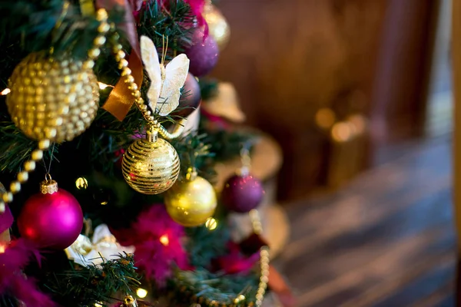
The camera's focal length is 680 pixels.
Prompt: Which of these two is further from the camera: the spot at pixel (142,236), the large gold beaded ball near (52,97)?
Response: the spot at pixel (142,236)

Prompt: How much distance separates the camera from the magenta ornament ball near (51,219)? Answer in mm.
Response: 671 millimeters

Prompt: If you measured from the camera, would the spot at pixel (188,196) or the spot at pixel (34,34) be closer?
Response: the spot at pixel (34,34)

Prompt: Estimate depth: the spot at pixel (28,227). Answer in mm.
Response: 676 millimeters

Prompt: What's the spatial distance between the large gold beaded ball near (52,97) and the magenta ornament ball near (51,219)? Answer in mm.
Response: 127 millimeters

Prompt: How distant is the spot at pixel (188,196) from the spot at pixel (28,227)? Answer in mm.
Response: 202 millimeters

